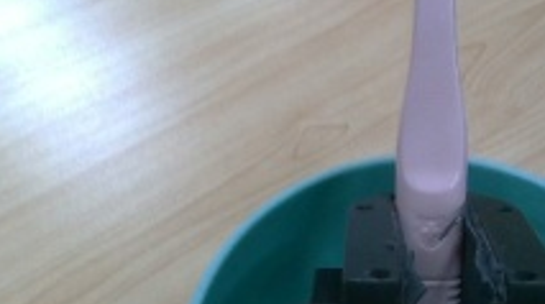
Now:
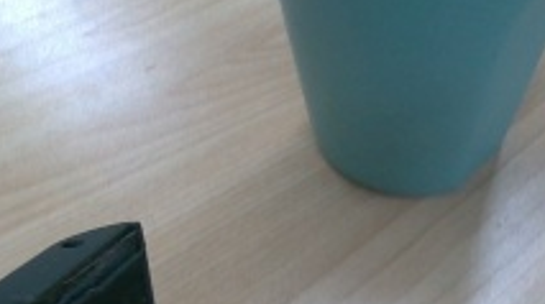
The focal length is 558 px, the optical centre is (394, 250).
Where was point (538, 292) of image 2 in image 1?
out of view
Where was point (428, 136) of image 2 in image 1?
out of view
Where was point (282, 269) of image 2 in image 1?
out of view
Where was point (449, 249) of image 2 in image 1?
out of view
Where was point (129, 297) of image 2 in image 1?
on the gripper
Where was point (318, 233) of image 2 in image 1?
out of view
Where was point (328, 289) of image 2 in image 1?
out of view
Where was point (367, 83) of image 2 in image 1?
out of view
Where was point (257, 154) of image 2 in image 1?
out of view
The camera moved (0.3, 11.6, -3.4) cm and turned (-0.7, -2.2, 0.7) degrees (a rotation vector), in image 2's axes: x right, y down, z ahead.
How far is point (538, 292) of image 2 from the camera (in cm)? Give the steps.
Same point in image 1: out of view, so can't triangulate
Estimated depth ~ 17.5 cm
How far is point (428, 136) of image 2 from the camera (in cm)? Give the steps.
Same point in image 1: out of view, so can't triangulate
Estimated depth ~ 16.6 cm
